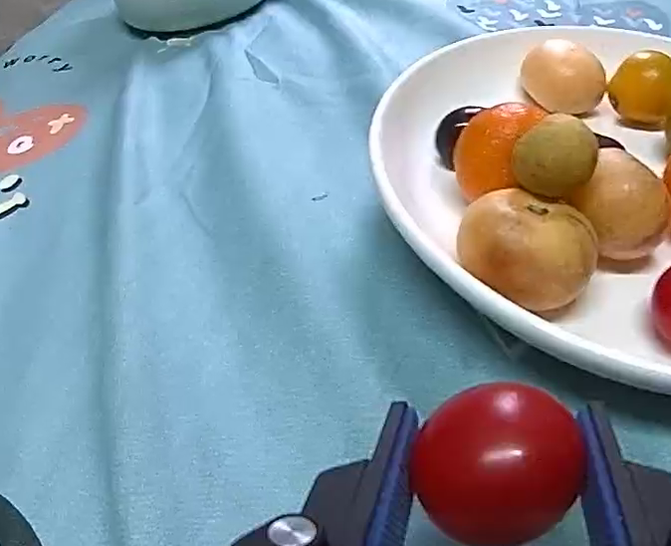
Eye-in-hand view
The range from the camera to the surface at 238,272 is 234 millimetres.
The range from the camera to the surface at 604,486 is 86 millimetres.
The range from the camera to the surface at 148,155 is 296 millimetres.
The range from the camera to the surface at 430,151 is 260 millimetres.
